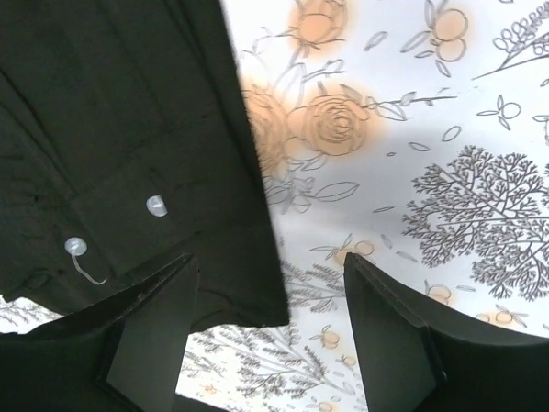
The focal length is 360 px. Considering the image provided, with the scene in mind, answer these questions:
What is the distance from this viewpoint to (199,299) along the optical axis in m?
0.225

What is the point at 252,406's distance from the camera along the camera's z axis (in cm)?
27.5

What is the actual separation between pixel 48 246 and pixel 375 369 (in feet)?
0.737

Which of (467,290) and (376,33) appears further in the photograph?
(467,290)

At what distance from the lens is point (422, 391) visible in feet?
0.233

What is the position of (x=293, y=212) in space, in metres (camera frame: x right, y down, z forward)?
(0.009, 0.003, 0.178)

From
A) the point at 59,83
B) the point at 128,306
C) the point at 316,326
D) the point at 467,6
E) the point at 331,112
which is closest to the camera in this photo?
the point at 128,306

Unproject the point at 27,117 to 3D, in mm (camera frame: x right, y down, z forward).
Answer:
(-133, -47, 192)

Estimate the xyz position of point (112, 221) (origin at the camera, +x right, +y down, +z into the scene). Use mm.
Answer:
(-94, 9, 207)

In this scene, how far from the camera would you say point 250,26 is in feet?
0.470

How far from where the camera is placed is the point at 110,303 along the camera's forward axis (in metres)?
0.091

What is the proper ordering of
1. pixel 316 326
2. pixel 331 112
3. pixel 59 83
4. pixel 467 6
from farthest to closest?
pixel 316 326, pixel 59 83, pixel 331 112, pixel 467 6

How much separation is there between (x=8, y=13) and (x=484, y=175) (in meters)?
0.221

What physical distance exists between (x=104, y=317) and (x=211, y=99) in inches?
4.22

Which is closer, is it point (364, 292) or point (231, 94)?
point (364, 292)

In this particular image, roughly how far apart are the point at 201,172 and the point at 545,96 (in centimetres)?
14.1

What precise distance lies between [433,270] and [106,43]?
182mm

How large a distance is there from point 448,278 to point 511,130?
0.071 metres

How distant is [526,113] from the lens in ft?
0.414

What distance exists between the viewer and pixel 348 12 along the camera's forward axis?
5.13 inches

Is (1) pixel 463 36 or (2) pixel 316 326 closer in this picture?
(1) pixel 463 36

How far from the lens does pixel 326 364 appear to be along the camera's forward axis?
0.223 m

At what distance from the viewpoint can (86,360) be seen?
0.203ft
